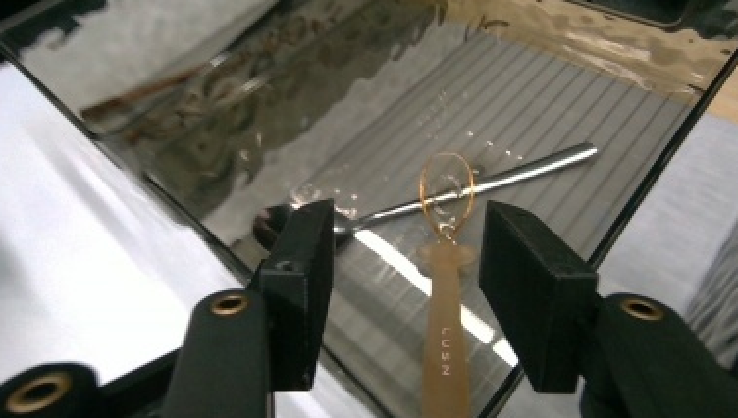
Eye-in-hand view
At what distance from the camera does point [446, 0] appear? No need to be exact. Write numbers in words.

twelve inches

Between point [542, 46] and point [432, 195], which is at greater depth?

point [542, 46]

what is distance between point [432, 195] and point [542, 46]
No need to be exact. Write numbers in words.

six inches

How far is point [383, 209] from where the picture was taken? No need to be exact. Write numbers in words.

nine inches

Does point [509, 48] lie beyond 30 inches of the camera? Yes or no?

no

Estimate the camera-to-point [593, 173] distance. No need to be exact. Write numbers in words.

nine inches

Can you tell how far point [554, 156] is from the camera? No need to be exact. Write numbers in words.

nine inches

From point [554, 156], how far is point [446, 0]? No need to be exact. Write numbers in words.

six inches

